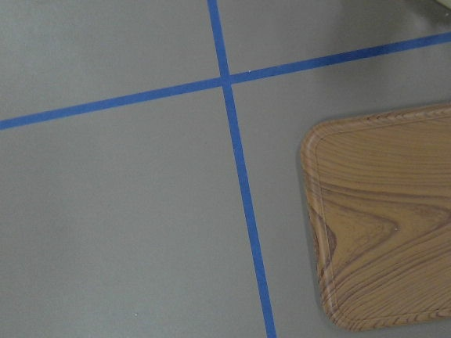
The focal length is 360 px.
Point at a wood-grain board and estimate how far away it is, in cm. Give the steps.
Pixel: (402, 185)
Opposite edges: (398, 111), (428, 319)
Span in the image = √((428 − 398)² + (319 − 111)²) = 210 px
Actual span ≈ 21.4 cm
Distance = focal length × actual span / span in the image = 360 × 21.4 / 210 = 36.7 cm
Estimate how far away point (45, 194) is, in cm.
40.3
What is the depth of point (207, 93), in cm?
39.3
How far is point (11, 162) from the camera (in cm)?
40.5
